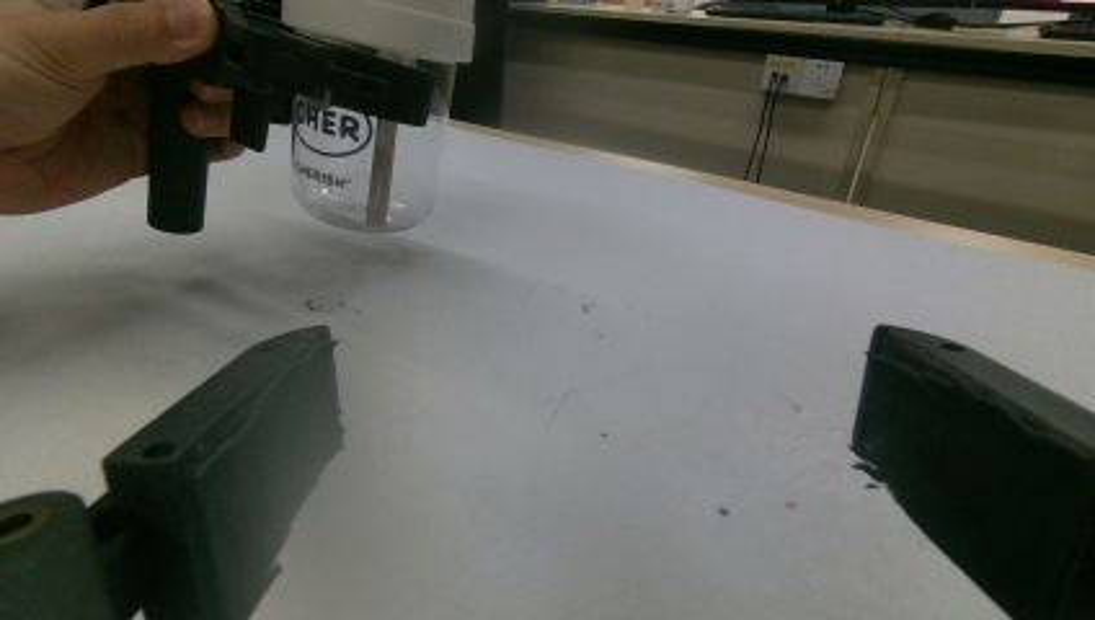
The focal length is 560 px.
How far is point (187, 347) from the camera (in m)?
0.235
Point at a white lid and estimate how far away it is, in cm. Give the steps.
Location: (424, 29)
Edge pixels: (308, 32), (473, 32)
Size in the image = 473 − 308 = 165 px
Physical size ≈ 7.2 cm
Distance from the camera = focal length × physical size / size in the image = 560 × 7.2 / 165 = 24.4 cm
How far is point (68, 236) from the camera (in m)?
0.324
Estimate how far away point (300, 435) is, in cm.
7.8
